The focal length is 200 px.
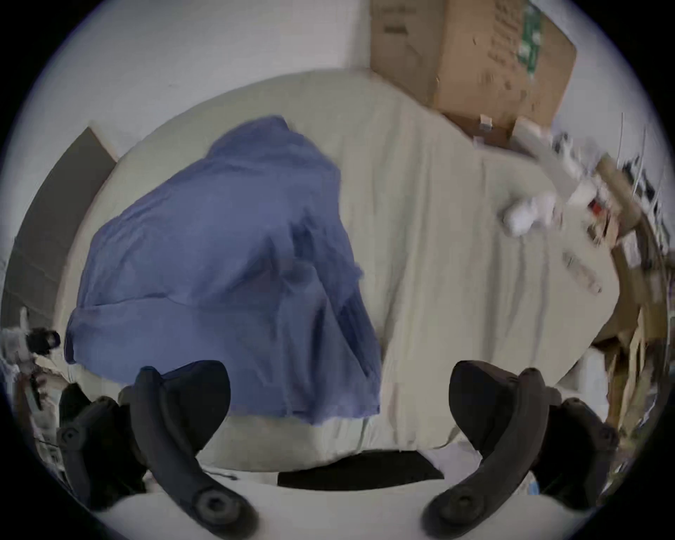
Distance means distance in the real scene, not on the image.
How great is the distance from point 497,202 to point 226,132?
0.57 metres

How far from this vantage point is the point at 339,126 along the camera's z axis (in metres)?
0.32

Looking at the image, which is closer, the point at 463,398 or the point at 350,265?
the point at 463,398

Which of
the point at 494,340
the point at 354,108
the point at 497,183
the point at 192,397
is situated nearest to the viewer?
the point at 192,397

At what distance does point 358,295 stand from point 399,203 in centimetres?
12.9

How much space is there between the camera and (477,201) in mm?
235

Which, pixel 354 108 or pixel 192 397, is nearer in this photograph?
pixel 192 397

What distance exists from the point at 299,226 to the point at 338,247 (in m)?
0.05

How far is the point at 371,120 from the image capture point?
328 millimetres

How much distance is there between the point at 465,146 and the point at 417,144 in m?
0.12

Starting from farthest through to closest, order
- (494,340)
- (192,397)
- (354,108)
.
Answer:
(354,108) → (494,340) → (192,397)

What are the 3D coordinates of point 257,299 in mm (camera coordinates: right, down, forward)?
(-76, 27, 178)

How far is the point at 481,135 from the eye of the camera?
332mm

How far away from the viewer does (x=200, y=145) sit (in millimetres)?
339

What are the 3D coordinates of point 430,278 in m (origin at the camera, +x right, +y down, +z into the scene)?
(0.095, 0.009, 0.190)

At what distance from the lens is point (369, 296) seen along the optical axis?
0.609 ft

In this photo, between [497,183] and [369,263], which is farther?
[497,183]

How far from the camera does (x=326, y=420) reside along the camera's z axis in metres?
0.14

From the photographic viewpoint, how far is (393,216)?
0.22 metres

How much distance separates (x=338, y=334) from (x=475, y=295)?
15.1 cm

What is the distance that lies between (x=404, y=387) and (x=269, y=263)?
0.17 m

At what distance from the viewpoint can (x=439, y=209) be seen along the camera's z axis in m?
0.23

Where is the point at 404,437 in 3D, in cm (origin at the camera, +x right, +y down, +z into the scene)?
(5.9, 14.8, 12.9)
